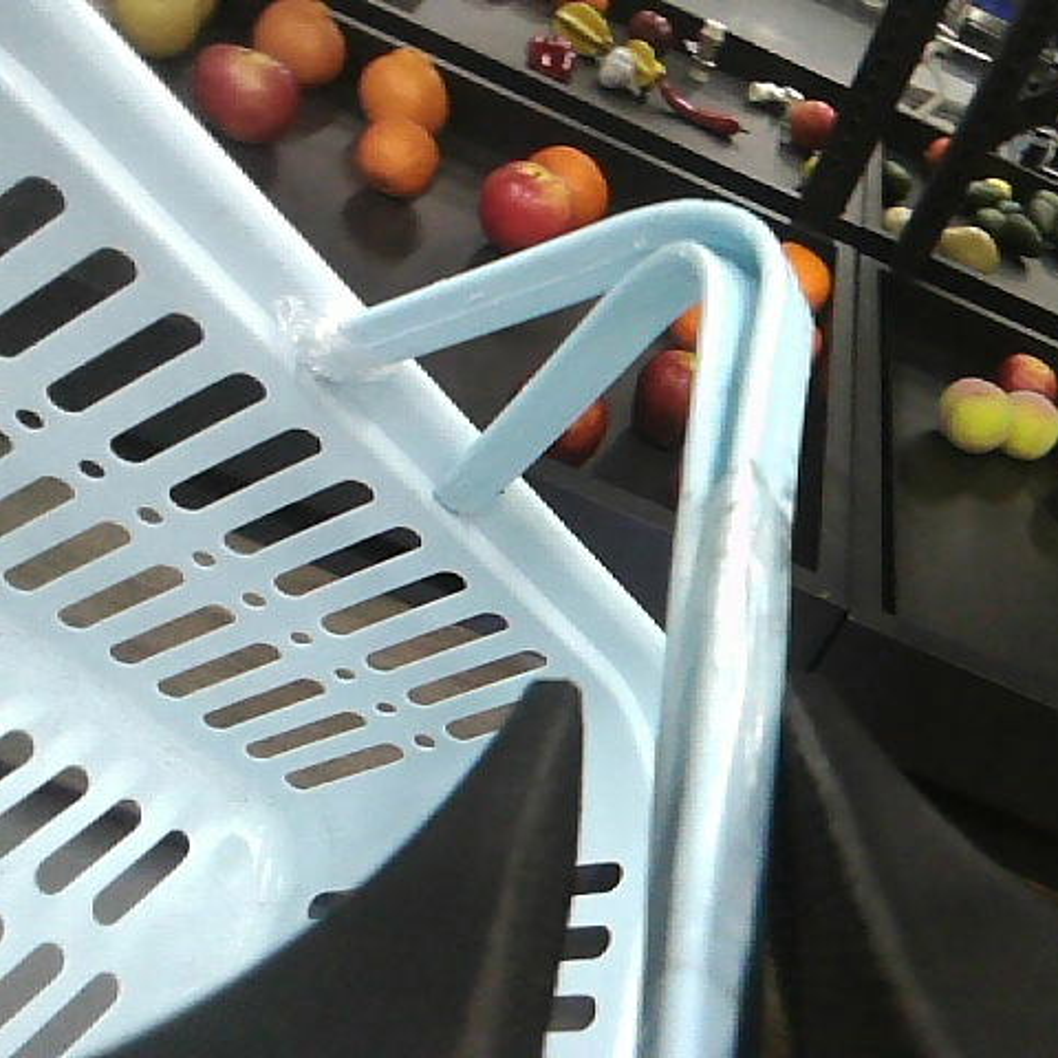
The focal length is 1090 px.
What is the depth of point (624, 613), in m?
0.268
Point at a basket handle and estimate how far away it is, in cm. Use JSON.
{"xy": [655, 258], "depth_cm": 16.8}
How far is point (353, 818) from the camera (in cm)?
30.6
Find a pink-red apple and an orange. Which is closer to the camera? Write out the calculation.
Pink-red apple: pixel (245, 89), depth ≈ 101.1 cm
Orange: pixel (402, 82), depth ≈ 116.1 cm
Compare the depths: 101.1 < 116.1
Closer: pink-red apple
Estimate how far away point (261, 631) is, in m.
0.272
